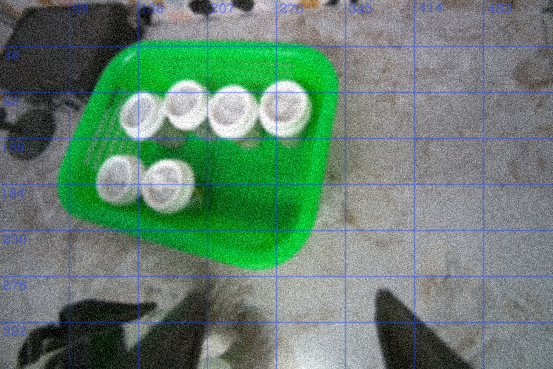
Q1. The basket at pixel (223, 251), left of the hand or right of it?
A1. left

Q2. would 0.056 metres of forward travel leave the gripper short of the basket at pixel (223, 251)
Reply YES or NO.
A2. YES

